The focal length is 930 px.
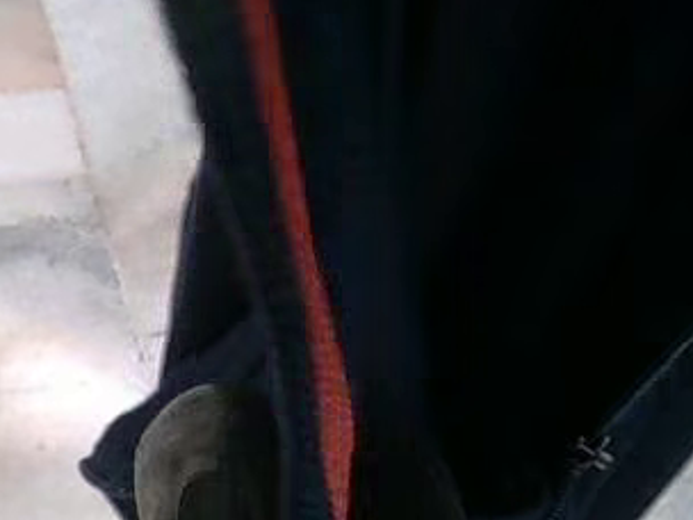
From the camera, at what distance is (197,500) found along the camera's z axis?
66 mm

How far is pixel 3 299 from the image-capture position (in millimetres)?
831

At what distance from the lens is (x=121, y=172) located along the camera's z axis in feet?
3.018

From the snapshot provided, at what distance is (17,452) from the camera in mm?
760

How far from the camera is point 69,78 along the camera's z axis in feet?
3.180

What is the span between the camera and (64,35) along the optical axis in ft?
3.271

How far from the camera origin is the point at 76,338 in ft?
2.700

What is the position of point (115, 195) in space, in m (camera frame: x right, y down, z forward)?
(-0.229, -0.065, 0.905)

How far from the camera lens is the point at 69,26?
1005mm

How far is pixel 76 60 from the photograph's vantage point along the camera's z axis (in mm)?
983

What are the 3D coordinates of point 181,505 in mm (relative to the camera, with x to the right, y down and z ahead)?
(-12, 18, 66)
